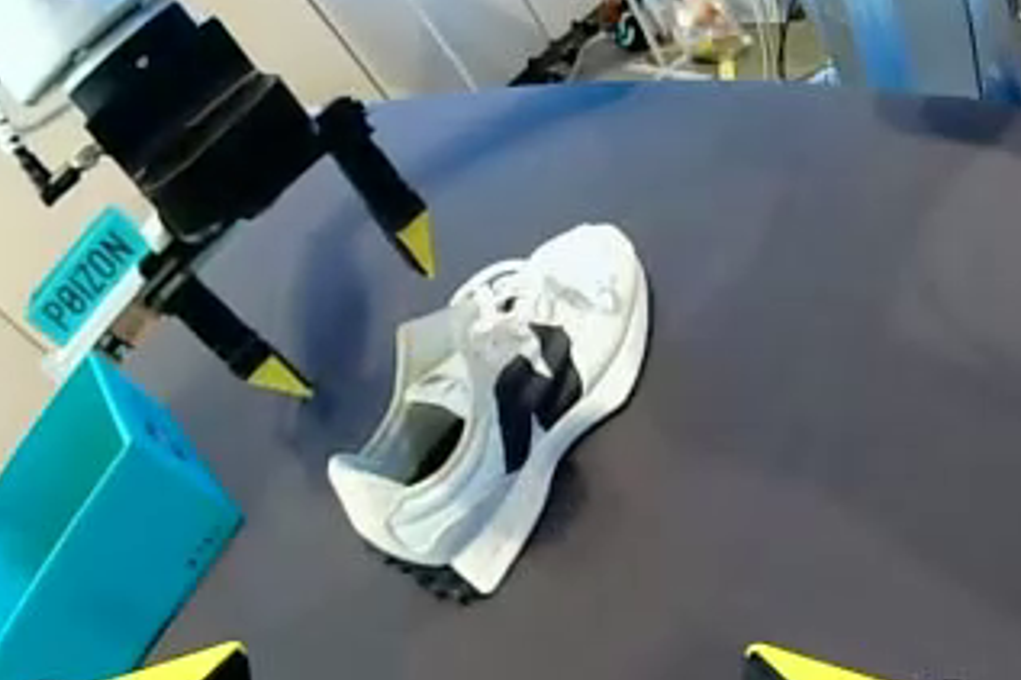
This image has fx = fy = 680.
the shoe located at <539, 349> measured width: 132 mm
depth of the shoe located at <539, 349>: 421 mm
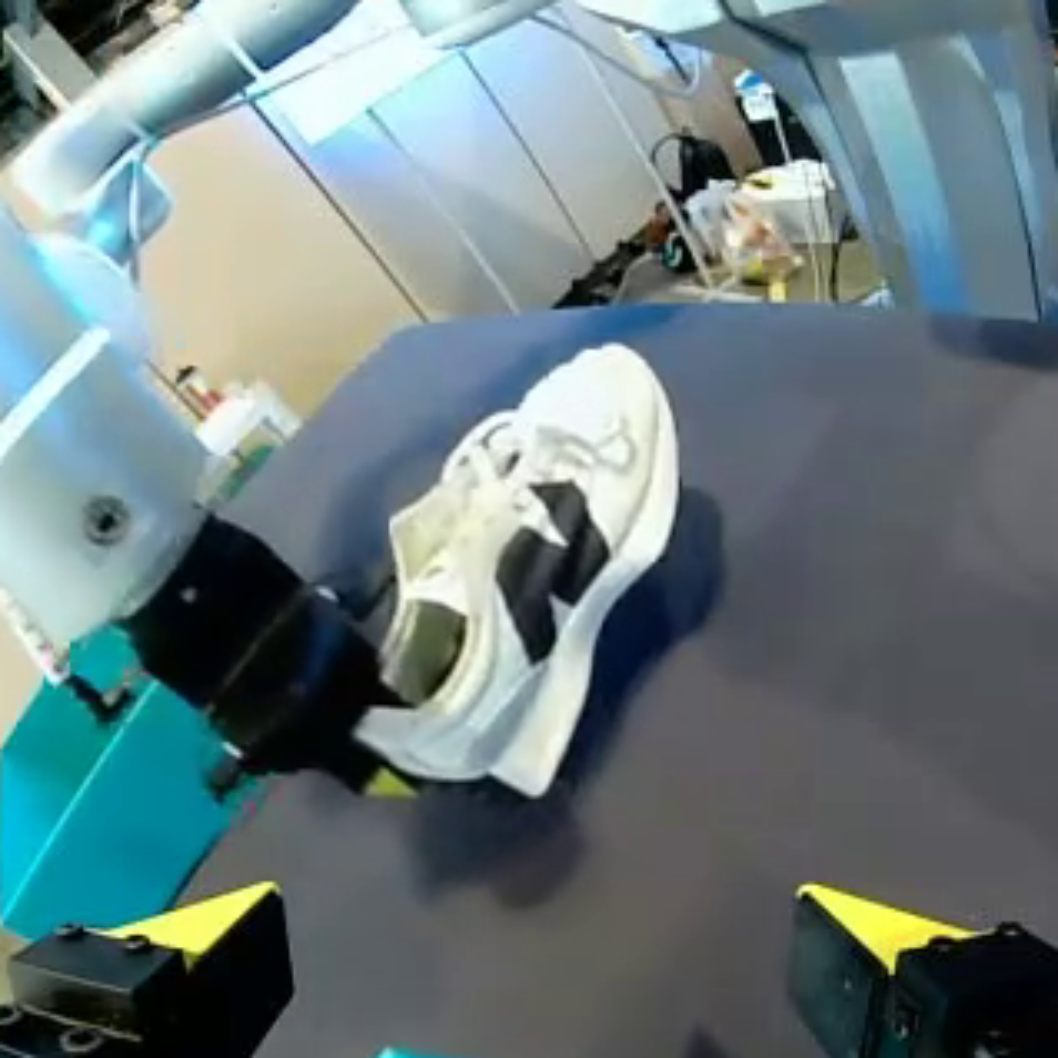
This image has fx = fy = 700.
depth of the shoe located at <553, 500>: 373 mm
